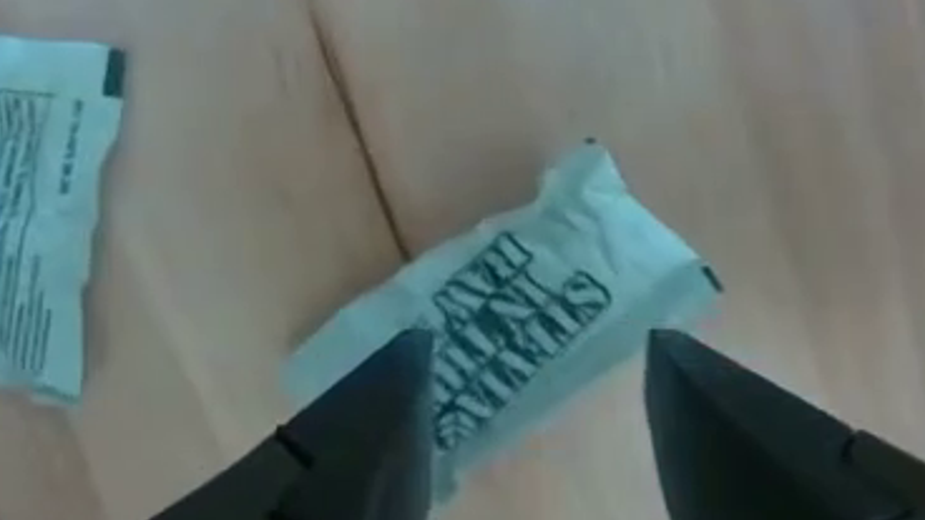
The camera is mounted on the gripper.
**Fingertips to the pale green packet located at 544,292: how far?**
The gap is 0.011 m.

